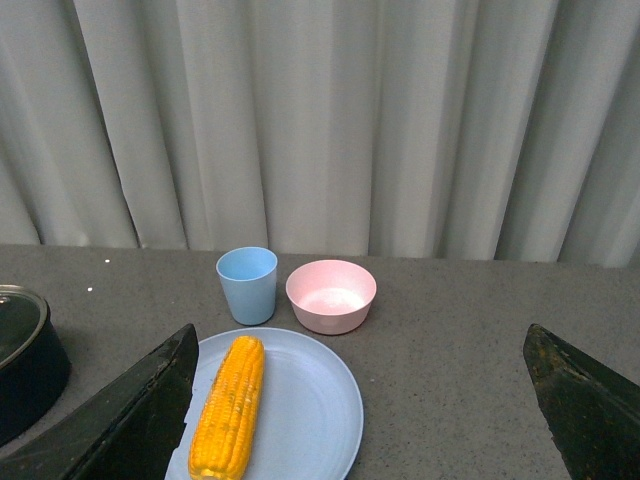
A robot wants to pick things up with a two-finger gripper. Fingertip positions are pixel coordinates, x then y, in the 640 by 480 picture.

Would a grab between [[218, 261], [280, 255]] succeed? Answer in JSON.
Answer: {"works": false, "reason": "misses"}

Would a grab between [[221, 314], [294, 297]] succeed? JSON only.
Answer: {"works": false, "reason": "slips"}

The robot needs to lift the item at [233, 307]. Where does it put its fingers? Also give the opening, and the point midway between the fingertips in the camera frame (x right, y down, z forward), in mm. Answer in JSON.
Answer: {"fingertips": [[214, 286], [283, 277]], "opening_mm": 90, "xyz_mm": [-93, 49, 524]}

